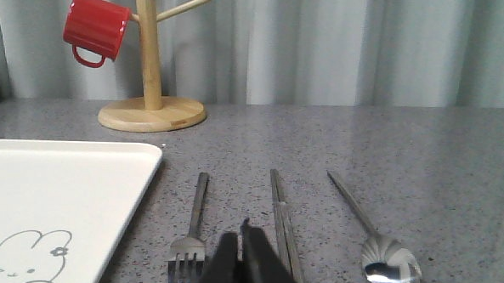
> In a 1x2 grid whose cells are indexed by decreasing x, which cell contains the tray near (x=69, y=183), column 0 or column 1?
Column 1.
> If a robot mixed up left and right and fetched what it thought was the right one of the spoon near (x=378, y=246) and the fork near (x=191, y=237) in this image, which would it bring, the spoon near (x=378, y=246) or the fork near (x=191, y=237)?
The fork.
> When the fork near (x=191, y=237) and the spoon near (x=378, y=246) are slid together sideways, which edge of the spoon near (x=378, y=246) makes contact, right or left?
Left.
